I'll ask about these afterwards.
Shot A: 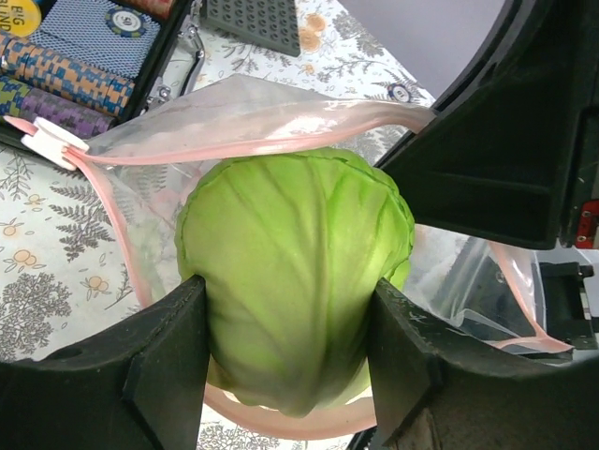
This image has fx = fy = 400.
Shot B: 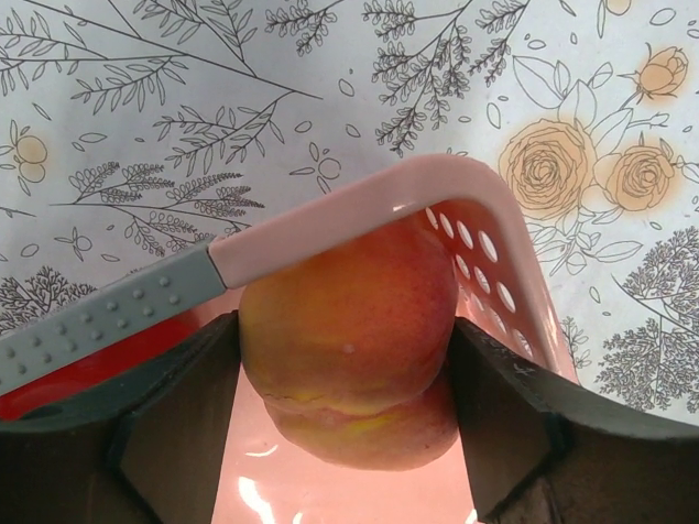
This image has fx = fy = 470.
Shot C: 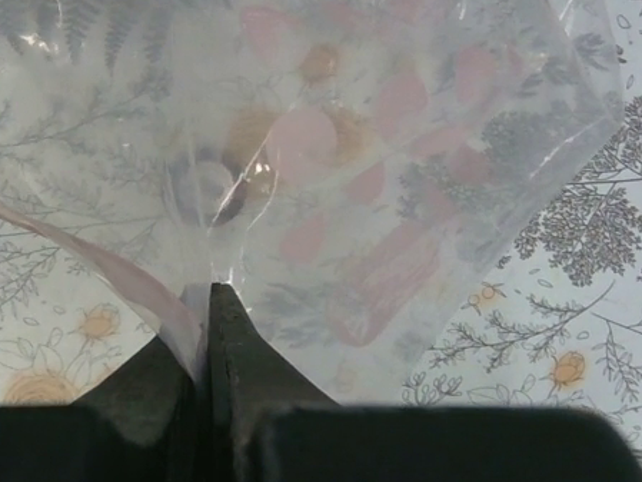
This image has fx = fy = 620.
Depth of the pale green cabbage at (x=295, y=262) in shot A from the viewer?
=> About 116 mm
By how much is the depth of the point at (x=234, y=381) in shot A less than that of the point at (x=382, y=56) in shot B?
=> 48 mm
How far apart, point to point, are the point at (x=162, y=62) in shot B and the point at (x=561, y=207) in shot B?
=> About 160 mm
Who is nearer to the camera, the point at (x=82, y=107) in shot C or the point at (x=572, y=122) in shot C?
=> The point at (x=82, y=107) in shot C
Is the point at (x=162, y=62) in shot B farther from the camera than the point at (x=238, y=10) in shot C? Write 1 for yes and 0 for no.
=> 0
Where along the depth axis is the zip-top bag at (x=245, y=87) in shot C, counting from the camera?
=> About 307 mm
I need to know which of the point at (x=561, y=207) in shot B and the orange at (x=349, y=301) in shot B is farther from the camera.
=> The point at (x=561, y=207) in shot B
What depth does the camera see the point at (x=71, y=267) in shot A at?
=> About 336 mm
